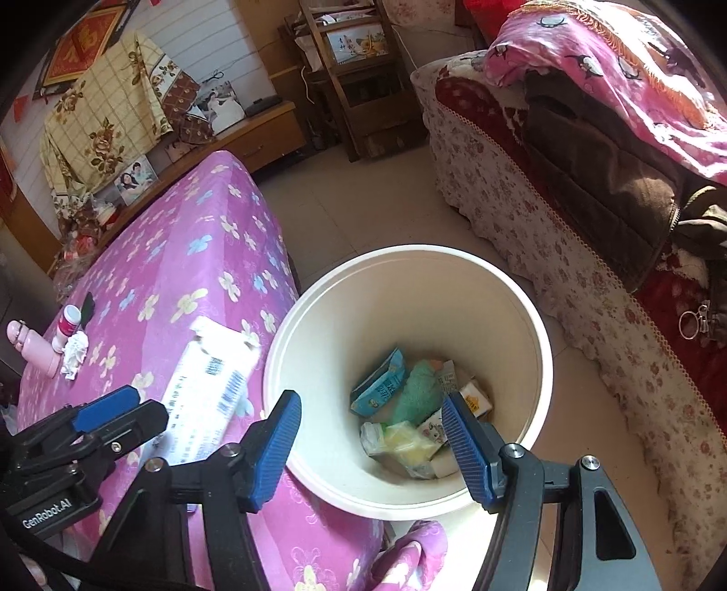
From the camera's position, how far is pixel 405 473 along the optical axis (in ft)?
1.208

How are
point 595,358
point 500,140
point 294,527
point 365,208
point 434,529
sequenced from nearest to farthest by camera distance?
1. point 294,527
2. point 434,529
3. point 500,140
4. point 595,358
5. point 365,208

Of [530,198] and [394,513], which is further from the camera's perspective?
[530,198]

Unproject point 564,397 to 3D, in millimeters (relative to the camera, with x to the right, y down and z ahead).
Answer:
(417, 162, 472)

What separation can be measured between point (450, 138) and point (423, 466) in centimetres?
70.3

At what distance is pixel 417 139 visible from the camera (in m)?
1.149

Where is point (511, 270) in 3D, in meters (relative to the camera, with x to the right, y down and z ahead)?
(0.374, -0.131, 0.654)

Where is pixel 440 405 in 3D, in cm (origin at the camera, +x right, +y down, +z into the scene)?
(11.0, 12.8, 40.2)

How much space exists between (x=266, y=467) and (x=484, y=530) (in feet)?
1.676

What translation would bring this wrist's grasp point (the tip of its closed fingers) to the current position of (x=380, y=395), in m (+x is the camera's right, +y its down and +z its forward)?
(0.018, 0.083, 0.307)

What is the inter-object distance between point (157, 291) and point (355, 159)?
125.3cm

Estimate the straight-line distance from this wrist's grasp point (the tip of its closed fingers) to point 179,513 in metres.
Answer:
0.097

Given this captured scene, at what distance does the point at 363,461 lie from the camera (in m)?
0.351

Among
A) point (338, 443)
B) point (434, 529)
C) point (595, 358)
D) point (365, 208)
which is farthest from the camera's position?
point (365, 208)

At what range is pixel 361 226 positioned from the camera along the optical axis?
3.028 ft

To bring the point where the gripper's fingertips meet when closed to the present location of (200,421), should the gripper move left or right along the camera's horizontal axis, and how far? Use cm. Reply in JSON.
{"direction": "left", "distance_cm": 10.8}

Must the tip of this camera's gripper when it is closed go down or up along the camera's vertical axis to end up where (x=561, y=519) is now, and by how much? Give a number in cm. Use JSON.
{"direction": "down", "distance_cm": 2.4}

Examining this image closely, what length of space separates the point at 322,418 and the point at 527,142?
494mm

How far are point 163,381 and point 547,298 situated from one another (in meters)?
0.679

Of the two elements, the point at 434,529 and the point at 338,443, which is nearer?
the point at 434,529

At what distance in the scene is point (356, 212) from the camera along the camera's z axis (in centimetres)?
97.8

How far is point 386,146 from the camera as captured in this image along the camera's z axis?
1134 mm

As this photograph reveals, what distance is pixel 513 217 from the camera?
0.502 metres

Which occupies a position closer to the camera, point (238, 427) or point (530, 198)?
point (238, 427)

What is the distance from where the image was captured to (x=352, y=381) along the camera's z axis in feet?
1.381

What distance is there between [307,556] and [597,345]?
587 mm

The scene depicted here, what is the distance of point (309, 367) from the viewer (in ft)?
1.055
